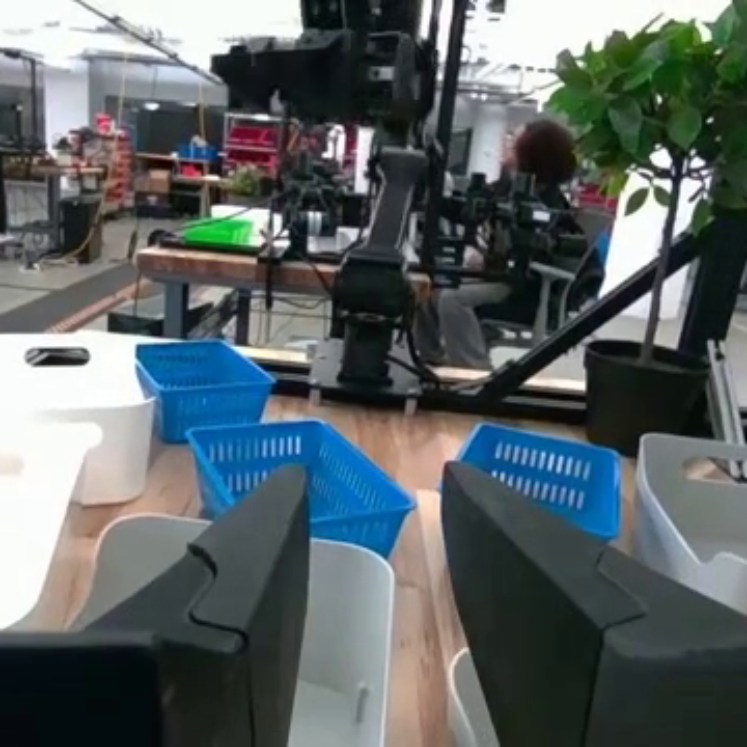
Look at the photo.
How far does the TCP still need to travel forward to reach the level of the blue basket located at (347, 521)?
(1) 48 cm (2) 25 cm
2
tell me up or down in the wrist image to point at the blue basket located at (347, 521)
(1) down (2) up
1
